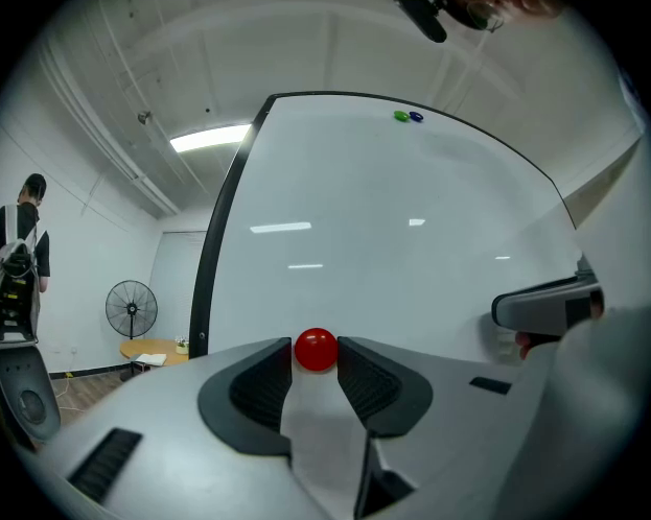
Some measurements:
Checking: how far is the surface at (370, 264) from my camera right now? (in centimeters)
Approx. 12.2 cm
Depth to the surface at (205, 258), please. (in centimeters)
Approx. 10.1 cm
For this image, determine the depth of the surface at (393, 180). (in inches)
Approx. 6.0 in
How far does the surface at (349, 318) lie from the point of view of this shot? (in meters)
Approx. 0.113 m
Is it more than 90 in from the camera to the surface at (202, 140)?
No
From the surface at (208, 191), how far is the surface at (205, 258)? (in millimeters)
Approx. 3042 mm
